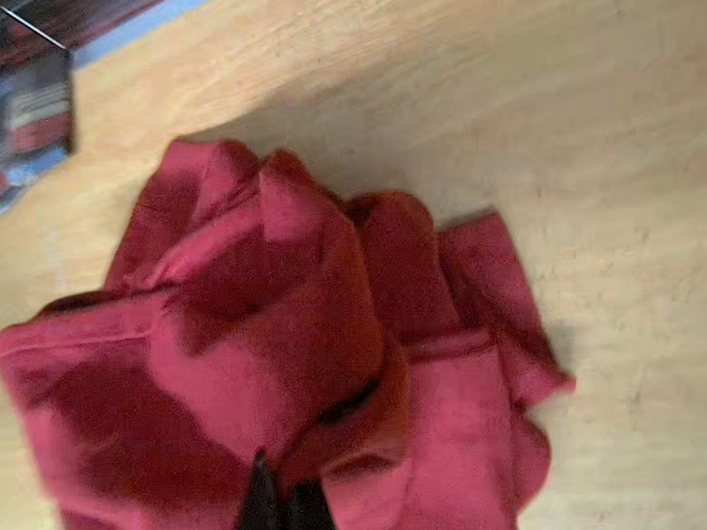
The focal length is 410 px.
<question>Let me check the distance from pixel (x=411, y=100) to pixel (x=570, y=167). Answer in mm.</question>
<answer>82 mm</answer>
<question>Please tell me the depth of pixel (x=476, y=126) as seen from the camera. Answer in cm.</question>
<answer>22 cm</answer>
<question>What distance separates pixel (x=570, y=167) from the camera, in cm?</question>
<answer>21 cm</answer>
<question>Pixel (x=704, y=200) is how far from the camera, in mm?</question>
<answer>202 mm</answer>
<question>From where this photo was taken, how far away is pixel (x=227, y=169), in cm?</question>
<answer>20 cm</answer>
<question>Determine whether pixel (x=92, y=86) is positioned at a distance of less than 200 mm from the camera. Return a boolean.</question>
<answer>false</answer>
